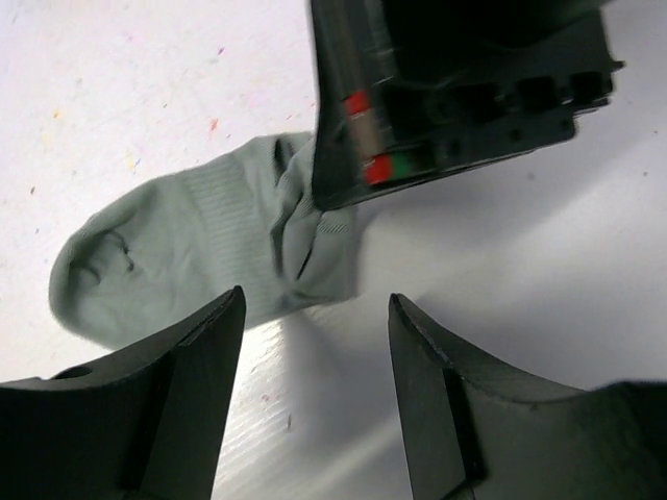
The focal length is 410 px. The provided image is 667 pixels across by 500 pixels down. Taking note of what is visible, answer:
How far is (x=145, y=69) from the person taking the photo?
0.217 meters

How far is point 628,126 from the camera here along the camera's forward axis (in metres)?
0.173

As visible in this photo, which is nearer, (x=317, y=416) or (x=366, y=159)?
(x=366, y=159)

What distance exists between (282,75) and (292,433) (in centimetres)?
16.9

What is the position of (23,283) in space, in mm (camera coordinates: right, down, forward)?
(-157, 16, 205)

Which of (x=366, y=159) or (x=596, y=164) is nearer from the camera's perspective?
(x=366, y=159)

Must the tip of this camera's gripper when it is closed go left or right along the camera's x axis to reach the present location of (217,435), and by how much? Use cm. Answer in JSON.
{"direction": "left", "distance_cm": 2.7}

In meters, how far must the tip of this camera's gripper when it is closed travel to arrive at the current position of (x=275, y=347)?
0.043

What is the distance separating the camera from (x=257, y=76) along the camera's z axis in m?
0.205

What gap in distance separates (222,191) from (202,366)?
4.42 inches

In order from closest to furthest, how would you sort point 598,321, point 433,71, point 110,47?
1. point 433,71
2. point 598,321
3. point 110,47

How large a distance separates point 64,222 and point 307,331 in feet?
0.460

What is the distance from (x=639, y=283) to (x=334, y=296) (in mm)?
123

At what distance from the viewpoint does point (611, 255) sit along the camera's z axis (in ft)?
0.541

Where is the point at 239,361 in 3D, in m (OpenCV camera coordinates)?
(-0.041, 0.049, 0.181)

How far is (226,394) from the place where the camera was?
0.126 m

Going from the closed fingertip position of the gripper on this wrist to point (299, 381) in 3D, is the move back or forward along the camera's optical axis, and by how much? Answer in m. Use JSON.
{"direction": "forward", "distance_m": 0.026}

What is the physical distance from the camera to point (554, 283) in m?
0.166

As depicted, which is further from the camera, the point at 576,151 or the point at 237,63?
the point at 237,63

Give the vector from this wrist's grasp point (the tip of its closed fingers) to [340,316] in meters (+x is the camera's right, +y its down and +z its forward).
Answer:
(0.010, 0.010, 0.029)

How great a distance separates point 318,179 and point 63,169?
0.480 feet

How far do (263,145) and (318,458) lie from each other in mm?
143

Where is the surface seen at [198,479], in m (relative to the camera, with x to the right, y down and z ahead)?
(-0.033, 0.057, 0.101)

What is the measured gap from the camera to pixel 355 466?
0.166 m

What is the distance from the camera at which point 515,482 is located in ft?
0.176

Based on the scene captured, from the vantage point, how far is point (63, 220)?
20.9 cm

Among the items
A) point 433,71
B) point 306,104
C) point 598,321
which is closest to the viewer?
point 433,71
